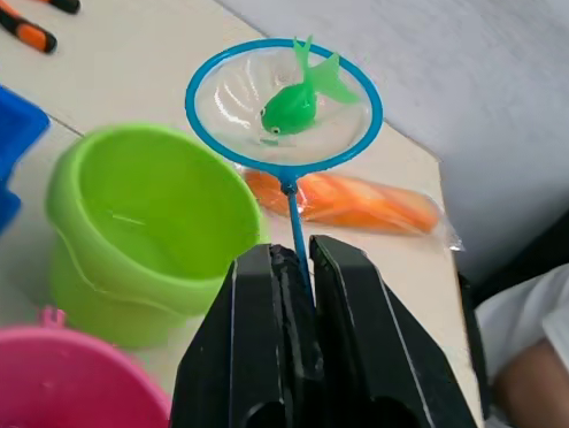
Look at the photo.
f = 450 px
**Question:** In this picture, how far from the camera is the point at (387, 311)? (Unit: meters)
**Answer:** About 0.067 m.

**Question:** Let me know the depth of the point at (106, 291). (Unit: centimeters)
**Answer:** About 20.4 cm.

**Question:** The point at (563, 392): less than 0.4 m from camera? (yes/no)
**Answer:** No.

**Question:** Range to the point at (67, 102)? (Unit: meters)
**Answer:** About 0.356 m.

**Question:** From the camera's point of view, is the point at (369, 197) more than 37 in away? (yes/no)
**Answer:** No.

